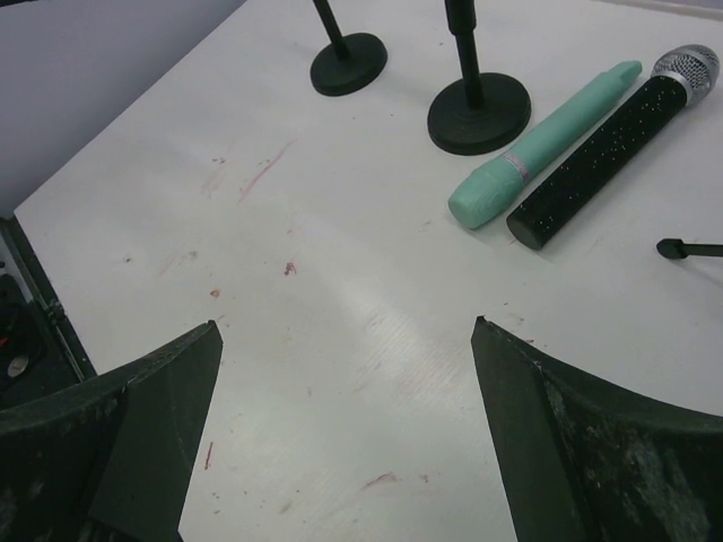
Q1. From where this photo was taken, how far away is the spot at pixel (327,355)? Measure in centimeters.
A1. About 41.0 cm from the camera.

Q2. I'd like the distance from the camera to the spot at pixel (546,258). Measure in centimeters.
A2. It's about 38.3 cm away.

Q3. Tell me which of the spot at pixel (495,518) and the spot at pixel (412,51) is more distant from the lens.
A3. I'd go with the spot at pixel (412,51).

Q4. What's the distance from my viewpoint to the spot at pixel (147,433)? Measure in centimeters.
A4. About 9.9 cm from the camera.

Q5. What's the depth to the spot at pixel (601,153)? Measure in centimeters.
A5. About 37.5 cm from the camera.

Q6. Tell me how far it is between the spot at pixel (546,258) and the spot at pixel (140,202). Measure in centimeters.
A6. approx 54.1 cm

